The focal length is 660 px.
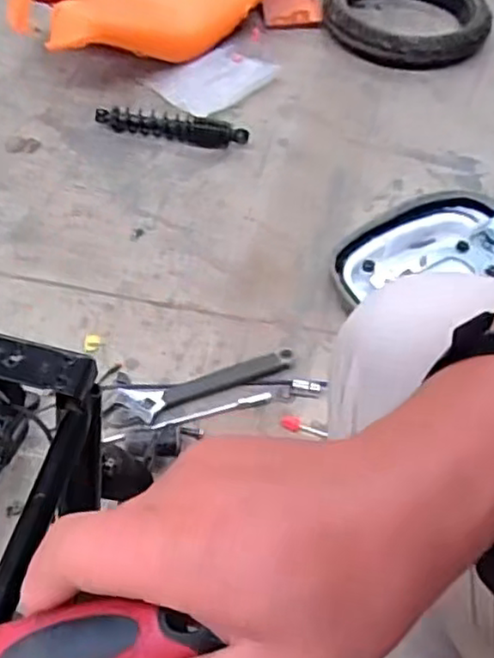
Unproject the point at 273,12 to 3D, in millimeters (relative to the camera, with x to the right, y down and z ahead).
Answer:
(47, -677, 1545)

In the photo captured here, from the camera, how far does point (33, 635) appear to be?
0.20 metres

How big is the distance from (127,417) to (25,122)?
70.1 centimetres

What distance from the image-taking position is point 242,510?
0.19 m

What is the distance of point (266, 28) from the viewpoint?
5.060 ft

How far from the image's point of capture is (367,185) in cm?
126.9

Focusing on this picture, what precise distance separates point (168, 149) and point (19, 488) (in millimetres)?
723

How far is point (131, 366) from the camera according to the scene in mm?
951

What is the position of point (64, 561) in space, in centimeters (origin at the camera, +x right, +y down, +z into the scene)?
(-5.7, 7.3, 19.5)

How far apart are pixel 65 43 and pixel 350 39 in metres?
0.61

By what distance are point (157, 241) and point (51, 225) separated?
185 millimetres

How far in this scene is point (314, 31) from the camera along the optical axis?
5.161 ft

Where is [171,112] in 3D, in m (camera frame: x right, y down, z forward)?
(-0.149, -0.397, 1.286)

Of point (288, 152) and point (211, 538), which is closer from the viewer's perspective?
point (211, 538)

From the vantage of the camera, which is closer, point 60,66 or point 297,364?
point 297,364

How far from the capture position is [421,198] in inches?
46.81

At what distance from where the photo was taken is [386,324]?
0.41 metres

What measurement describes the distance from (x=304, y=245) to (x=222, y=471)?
3.137 ft

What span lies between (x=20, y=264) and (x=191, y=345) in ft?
1.04

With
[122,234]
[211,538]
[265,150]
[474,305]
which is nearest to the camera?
[211,538]

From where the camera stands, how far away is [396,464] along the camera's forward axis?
0.734 feet

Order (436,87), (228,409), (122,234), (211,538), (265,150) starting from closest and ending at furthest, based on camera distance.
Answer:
(211,538), (228,409), (122,234), (265,150), (436,87)
